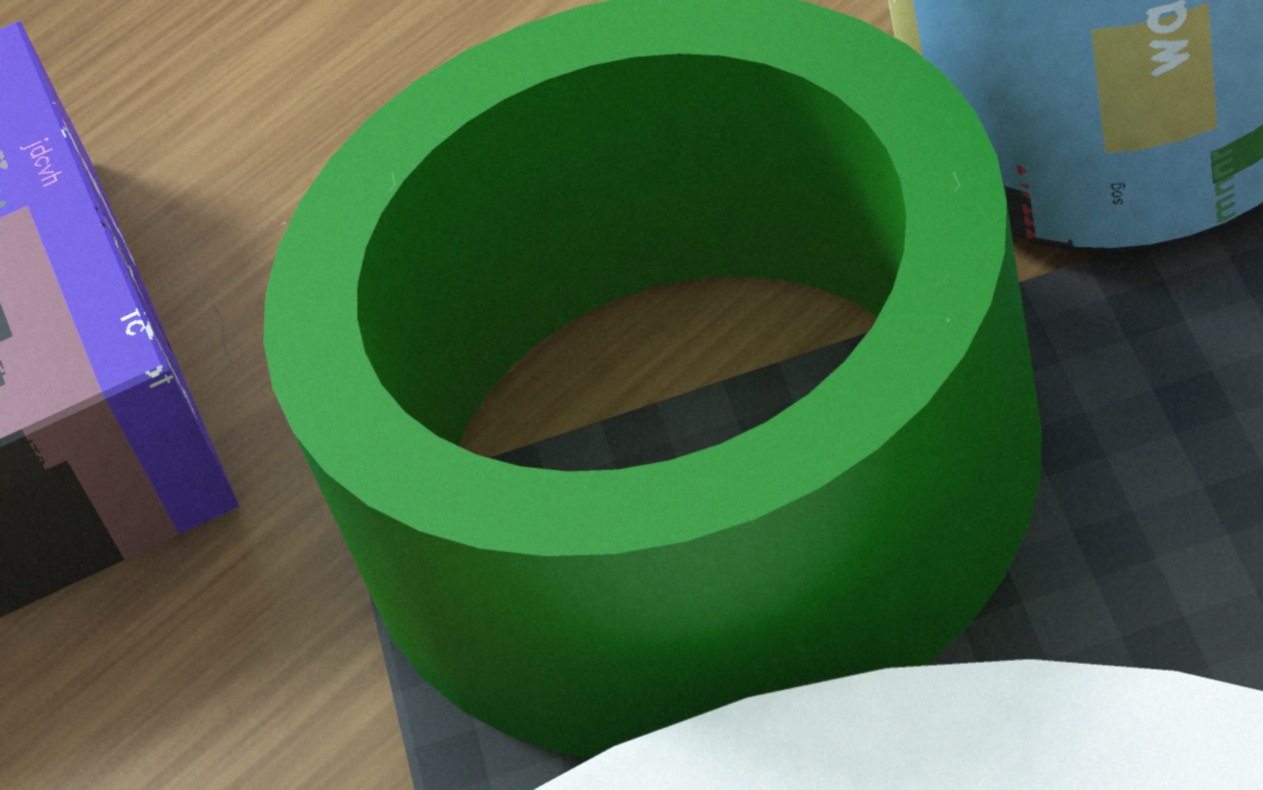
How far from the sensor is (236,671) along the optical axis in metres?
0.41

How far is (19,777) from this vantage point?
0.40 m

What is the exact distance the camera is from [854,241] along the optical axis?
41.3cm

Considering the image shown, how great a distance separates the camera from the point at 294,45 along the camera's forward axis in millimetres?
496

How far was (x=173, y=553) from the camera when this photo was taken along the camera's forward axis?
426mm

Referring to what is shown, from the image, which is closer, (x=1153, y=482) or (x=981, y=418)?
(x=981, y=418)

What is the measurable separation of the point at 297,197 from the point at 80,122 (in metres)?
0.05

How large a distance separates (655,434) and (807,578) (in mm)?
68

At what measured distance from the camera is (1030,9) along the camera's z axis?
38.3 cm

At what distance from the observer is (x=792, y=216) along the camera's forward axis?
41.9 centimetres

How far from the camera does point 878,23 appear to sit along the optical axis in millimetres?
468

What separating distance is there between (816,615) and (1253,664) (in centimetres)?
6.0

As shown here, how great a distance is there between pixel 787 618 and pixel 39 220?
0.14 metres

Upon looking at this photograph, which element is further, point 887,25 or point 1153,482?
point 887,25

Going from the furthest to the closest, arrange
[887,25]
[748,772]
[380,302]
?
1. [887,25]
2. [380,302]
3. [748,772]

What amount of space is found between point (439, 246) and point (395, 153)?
16 millimetres

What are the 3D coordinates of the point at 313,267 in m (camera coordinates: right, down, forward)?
(-0.044, -0.018, 0.387)

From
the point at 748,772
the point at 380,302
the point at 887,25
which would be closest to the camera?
the point at 748,772

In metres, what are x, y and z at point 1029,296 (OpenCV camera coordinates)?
(0.060, -0.015, 0.420)

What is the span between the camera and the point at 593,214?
0.42 metres

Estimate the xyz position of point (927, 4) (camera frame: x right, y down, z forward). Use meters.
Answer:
(0.042, -0.056, 0.397)

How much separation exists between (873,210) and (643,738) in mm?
90

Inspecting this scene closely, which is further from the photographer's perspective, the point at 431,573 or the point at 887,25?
the point at 887,25
